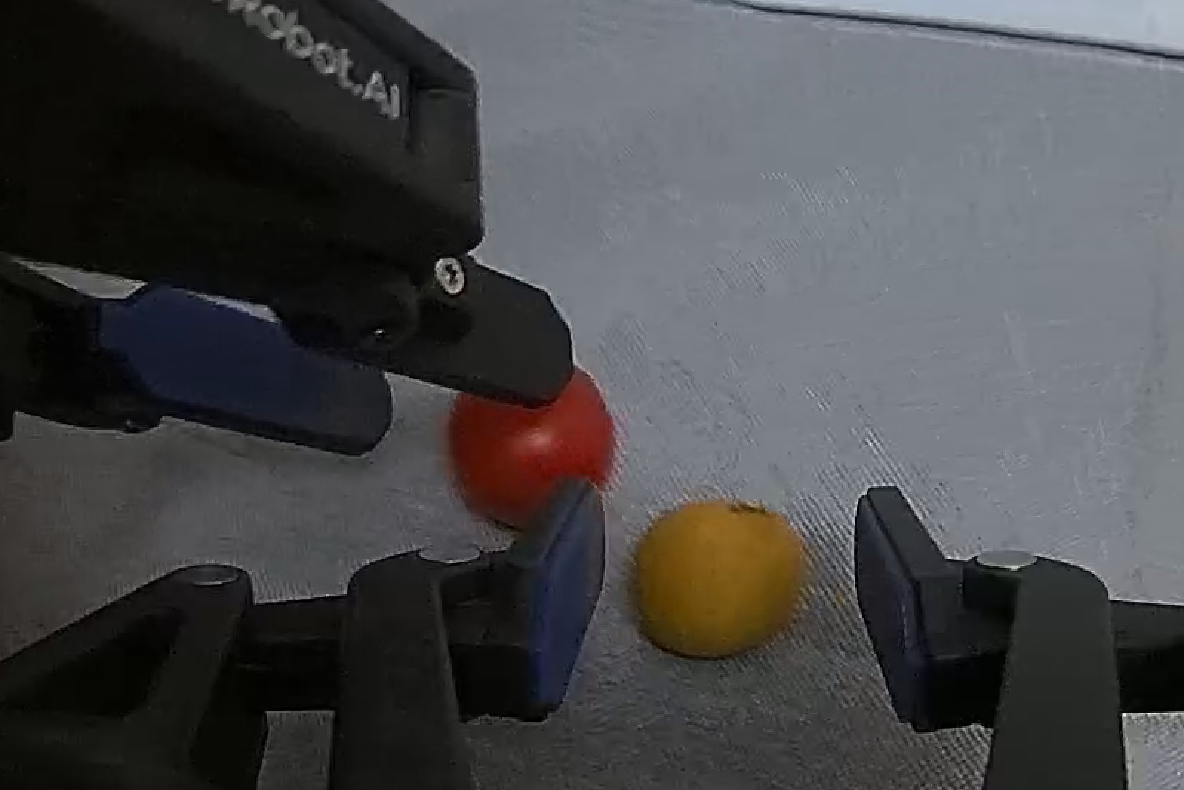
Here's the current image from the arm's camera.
How wide must the gripper open to fit around the yellow fruit at (x=717, y=578)?
Answer:
2.9 cm
